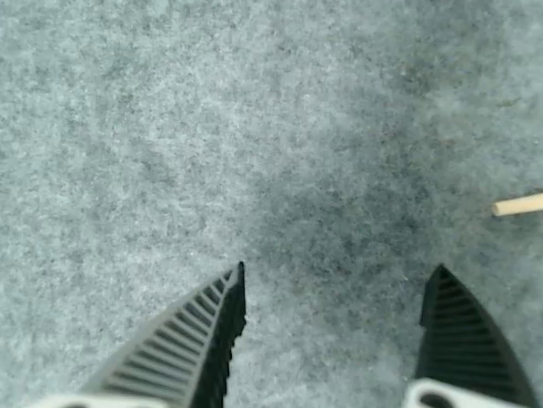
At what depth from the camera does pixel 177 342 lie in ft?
0.30

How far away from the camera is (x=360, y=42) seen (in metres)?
0.14

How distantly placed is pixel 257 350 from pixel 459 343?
0.235ft

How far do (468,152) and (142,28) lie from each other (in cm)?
11.9

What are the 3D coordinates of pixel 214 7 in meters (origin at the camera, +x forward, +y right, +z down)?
(0.143, -0.020, -0.067)

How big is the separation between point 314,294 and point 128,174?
77 millimetres

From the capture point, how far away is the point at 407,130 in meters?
0.14

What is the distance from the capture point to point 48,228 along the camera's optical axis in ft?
0.48

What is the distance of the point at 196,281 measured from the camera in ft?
0.47

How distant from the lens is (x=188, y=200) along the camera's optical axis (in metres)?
0.14

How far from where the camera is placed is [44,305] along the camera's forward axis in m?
0.15

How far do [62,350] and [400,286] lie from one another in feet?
0.40

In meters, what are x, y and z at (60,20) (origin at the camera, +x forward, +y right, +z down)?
(0.147, -0.074, -0.065)

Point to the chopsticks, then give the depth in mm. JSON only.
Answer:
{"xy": [531, 205], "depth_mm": 131}

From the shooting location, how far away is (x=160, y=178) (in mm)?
144
